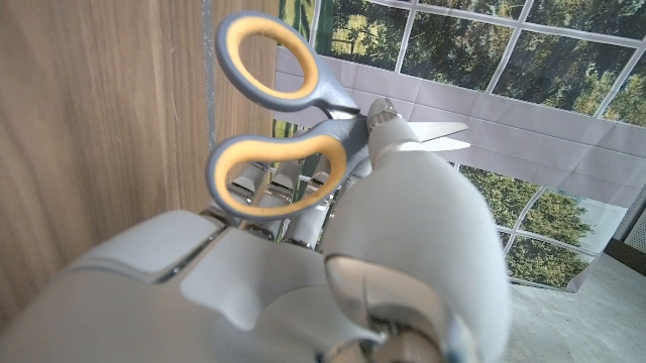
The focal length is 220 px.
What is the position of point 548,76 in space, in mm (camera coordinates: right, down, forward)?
(431, -204, 438)

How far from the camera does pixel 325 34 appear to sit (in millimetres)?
497

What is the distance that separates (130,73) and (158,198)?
0.12 meters

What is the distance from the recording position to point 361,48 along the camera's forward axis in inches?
19.48

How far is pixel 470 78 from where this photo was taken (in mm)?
479

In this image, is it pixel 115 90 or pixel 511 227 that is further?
pixel 511 227

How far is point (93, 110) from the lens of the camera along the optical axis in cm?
17.5

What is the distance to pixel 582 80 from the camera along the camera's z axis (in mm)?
428

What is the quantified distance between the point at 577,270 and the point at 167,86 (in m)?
0.94

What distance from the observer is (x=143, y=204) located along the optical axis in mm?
234

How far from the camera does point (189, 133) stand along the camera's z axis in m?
0.28

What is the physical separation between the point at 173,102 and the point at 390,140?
10.33 inches

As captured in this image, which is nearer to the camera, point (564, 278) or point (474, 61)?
point (474, 61)

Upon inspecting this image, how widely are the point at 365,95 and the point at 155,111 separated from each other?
41.5cm

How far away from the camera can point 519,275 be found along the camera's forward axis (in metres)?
0.61

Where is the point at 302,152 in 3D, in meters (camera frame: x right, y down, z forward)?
(-0.012, -0.017, 0.111)

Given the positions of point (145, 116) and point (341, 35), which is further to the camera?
point (341, 35)

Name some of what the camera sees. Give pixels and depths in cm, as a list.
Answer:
- scissors (345, 132): 11.8 cm
